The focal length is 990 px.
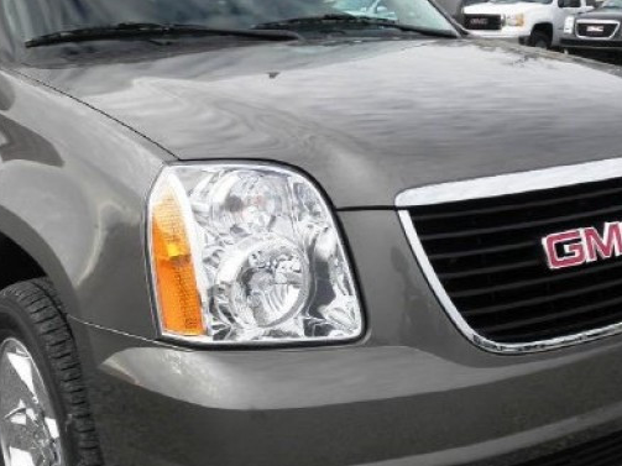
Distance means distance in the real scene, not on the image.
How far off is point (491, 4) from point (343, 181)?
2117 cm

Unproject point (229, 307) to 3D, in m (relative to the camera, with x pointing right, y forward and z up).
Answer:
(-0.16, 1.90, -0.14)

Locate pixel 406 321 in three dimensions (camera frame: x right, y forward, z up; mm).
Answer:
(187, 1937, -175)

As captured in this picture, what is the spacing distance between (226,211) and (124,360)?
1.18ft

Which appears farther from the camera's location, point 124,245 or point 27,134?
point 27,134

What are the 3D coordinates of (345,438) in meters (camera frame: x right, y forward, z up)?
(0.06, 1.85, -0.39)

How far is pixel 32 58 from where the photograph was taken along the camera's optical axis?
8.89ft

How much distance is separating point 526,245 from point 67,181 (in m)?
1.01

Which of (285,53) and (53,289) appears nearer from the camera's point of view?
(53,289)

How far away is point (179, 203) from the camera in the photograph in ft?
6.38

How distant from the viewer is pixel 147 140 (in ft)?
6.76

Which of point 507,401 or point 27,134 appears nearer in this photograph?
point 507,401

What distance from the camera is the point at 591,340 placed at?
212 cm

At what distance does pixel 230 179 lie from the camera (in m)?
1.97

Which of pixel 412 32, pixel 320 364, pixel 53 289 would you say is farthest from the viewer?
pixel 412 32

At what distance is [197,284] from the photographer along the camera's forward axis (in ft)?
6.26

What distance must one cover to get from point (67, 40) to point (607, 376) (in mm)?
1727

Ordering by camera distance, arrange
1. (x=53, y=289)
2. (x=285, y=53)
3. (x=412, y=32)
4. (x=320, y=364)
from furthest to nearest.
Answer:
(x=412, y=32), (x=285, y=53), (x=53, y=289), (x=320, y=364)

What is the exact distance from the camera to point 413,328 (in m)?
1.94

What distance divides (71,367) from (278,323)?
1.76 feet

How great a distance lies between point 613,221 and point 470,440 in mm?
617

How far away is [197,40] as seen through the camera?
2.92 m

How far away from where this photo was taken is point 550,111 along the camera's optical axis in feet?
7.66
